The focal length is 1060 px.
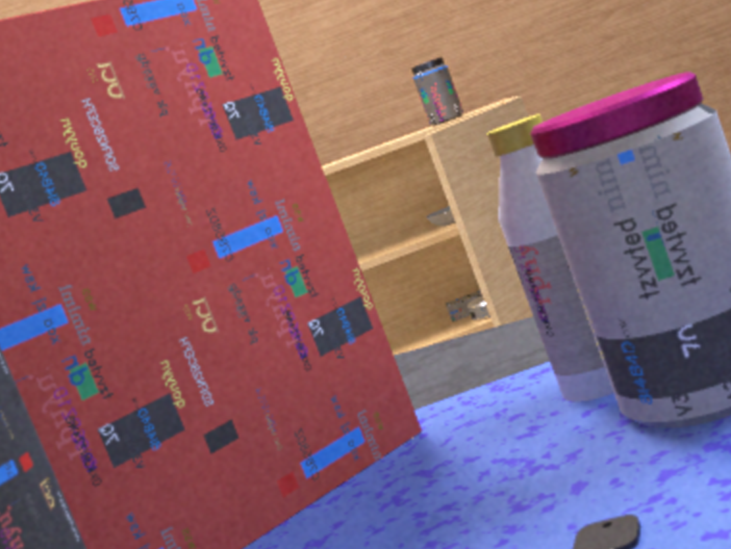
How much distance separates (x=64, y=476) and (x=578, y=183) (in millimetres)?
261

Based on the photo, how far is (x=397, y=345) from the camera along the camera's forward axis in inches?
89.59

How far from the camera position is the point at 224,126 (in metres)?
0.56

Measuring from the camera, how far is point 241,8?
1.877ft

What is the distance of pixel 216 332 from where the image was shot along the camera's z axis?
1.785ft

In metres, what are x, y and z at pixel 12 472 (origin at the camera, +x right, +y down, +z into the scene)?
(-0.107, 0.060, 0.342)

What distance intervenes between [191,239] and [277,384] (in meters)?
0.09

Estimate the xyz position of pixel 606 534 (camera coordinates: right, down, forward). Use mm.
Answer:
(89, 96, 390)

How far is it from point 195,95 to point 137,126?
3.6cm

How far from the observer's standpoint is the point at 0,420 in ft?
1.13

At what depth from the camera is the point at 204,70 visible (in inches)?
21.88

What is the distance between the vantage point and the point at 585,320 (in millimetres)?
542

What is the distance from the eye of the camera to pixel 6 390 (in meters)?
0.35
